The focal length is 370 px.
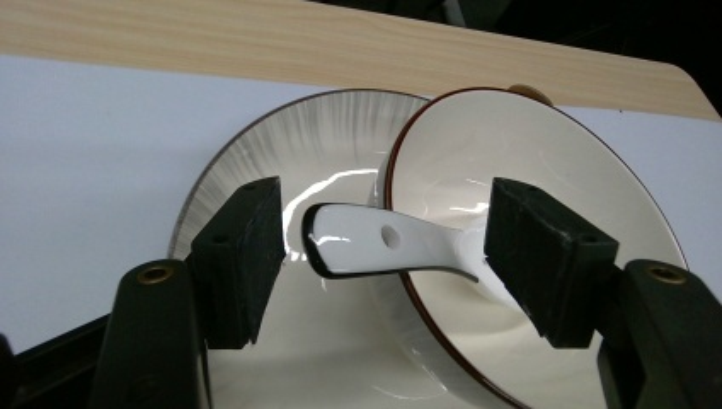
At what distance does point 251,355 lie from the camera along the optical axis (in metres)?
0.13

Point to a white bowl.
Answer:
(545, 179)

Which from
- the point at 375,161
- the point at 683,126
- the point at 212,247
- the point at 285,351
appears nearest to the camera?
the point at 212,247

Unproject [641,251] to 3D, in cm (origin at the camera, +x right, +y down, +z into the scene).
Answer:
(10.5, 1.8, 13.6)

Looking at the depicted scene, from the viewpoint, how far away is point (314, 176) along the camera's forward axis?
175 millimetres

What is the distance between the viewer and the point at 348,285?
0.516 feet

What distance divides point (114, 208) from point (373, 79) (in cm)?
18.1

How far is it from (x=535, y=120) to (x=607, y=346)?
0.333 feet

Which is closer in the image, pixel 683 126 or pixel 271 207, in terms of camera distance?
pixel 271 207

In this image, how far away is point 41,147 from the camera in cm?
15.5

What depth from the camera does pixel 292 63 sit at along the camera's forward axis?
9.67 inches

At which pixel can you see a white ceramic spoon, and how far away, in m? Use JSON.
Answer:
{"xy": [387, 244], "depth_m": 0.090}

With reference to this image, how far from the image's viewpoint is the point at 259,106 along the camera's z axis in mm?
196

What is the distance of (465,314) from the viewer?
6.61 inches

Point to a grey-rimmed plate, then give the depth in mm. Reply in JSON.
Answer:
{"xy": [290, 145], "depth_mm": 168}

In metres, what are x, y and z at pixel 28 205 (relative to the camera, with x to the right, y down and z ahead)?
(-0.130, 0.001, 0.143)

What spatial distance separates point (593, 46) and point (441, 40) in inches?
45.21

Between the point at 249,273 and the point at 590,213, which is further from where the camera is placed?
the point at 590,213

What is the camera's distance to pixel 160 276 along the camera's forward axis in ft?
0.22

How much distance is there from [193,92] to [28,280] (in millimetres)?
107
